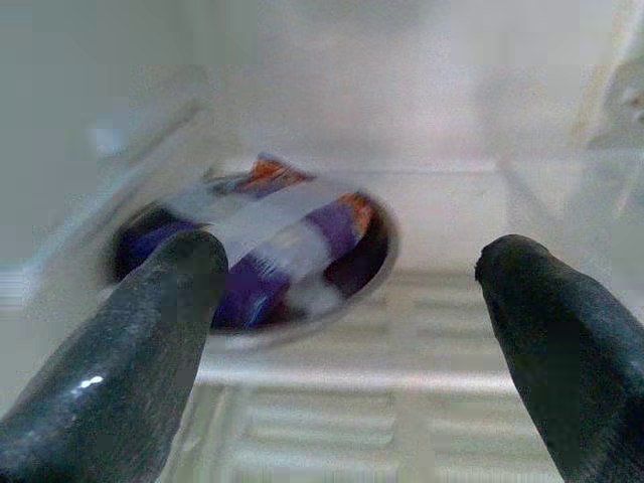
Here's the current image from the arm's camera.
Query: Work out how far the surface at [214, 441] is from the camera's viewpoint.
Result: 0.322 meters
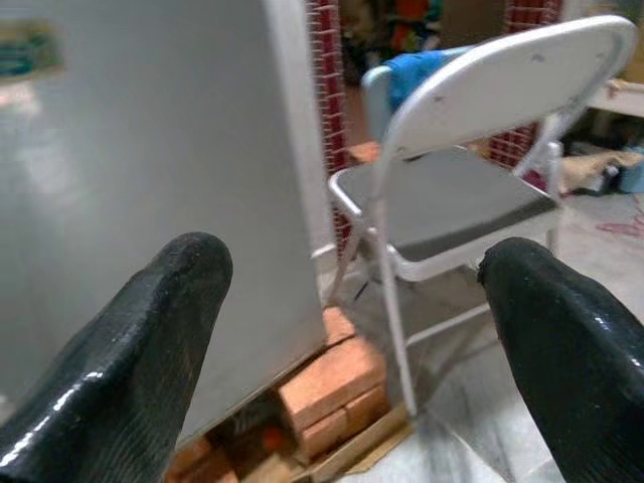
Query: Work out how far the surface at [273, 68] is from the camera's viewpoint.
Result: 0.507 meters
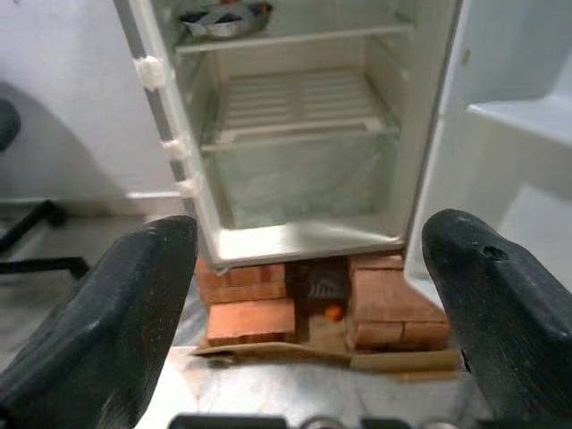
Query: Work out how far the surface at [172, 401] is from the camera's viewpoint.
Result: 0.803 meters
